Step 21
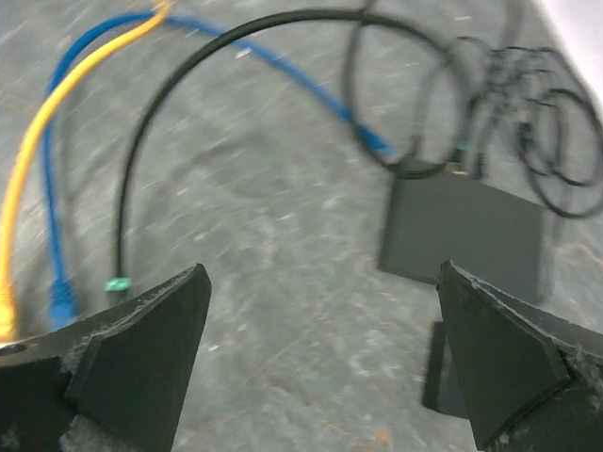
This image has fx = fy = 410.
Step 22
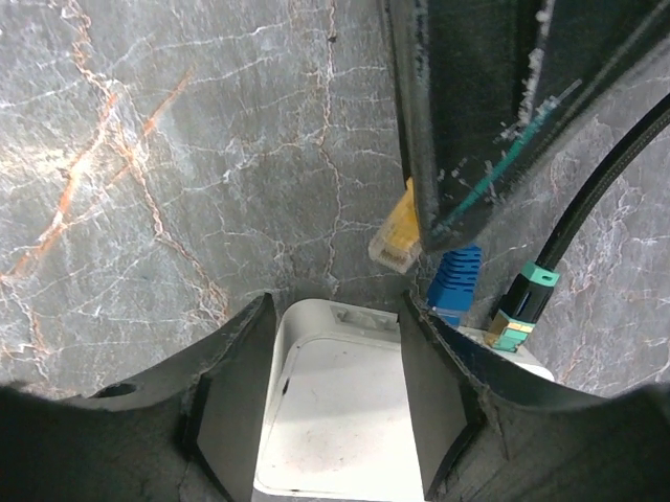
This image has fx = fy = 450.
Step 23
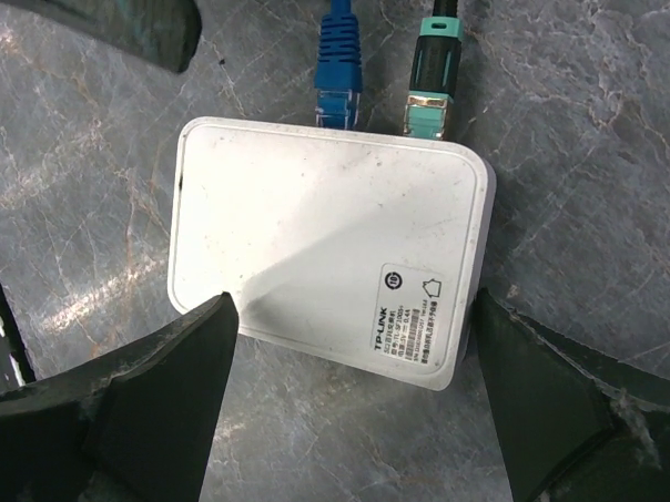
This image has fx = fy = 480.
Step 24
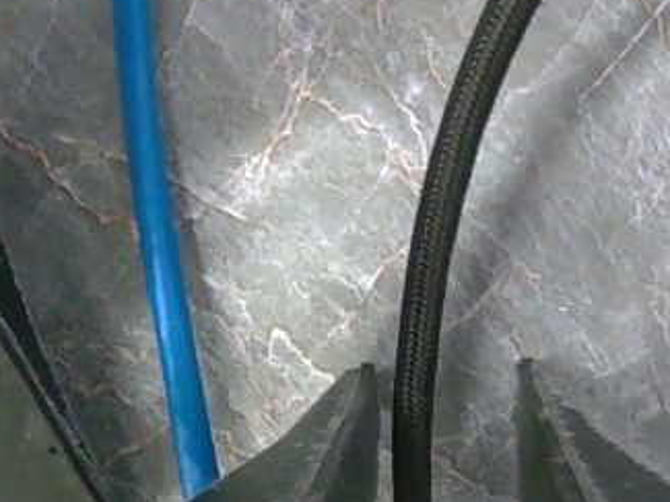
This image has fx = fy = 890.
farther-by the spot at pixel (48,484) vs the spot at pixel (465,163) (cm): 2
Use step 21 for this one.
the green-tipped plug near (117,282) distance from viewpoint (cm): 26
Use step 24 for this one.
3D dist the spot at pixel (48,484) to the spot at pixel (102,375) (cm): 2
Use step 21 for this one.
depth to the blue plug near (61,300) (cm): 25
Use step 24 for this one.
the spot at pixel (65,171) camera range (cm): 17
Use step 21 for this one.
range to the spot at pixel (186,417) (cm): 28
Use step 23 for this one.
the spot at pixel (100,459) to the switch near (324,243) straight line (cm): 8
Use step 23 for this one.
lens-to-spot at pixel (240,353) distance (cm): 19
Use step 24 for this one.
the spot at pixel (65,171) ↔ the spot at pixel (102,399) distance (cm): 4
